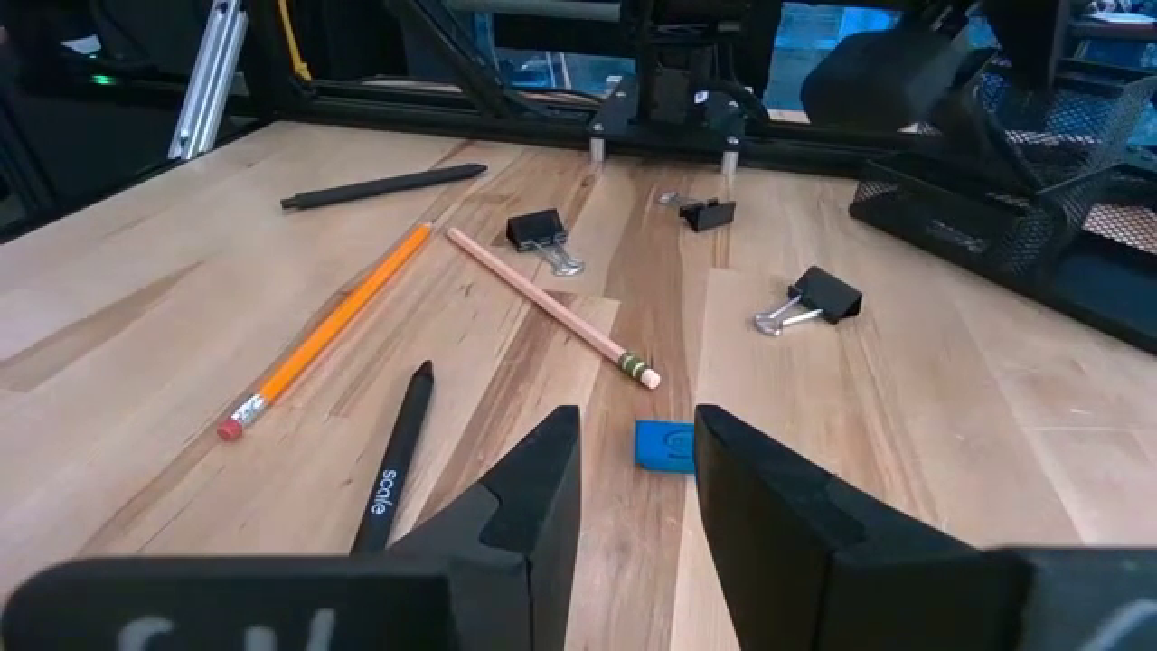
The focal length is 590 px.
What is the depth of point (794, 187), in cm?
44.2
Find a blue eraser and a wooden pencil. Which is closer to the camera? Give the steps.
Blue eraser: pixel (664, 440), depth ≈ 22.1 cm
Wooden pencil: pixel (628, 362), depth ≈ 25.9 cm
Compare the depths: 22.1 < 25.9
Closer to the camera: blue eraser
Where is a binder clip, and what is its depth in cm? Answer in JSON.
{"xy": [536, 234], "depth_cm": 35.0}
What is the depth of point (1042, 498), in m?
0.210
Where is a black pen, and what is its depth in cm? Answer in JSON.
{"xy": [404, 449], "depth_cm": 21.4}
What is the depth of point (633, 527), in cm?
19.6
